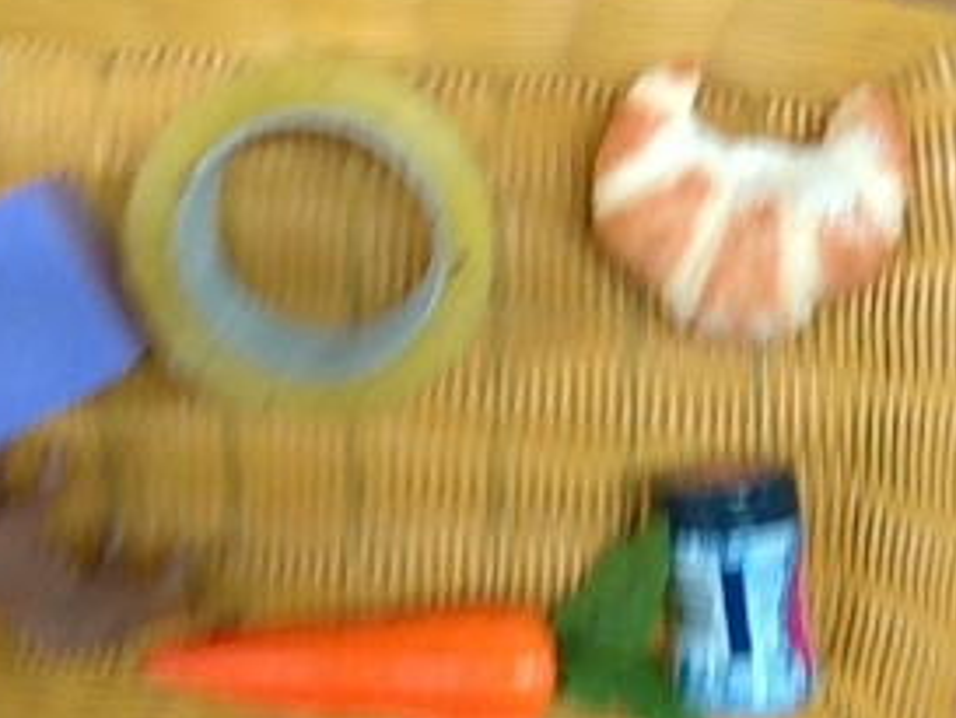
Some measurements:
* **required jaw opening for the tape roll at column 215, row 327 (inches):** 4.5
